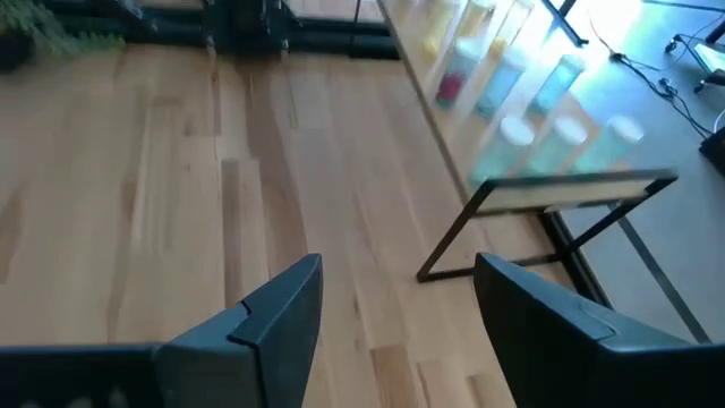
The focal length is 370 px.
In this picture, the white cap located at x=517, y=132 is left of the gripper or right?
The white cap located at x=517, y=132? right.

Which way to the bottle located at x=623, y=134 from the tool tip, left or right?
Confirmed: right.

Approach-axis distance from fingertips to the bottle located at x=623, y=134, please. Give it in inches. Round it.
8 in forward.

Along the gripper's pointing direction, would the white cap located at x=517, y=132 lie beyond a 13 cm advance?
Yes

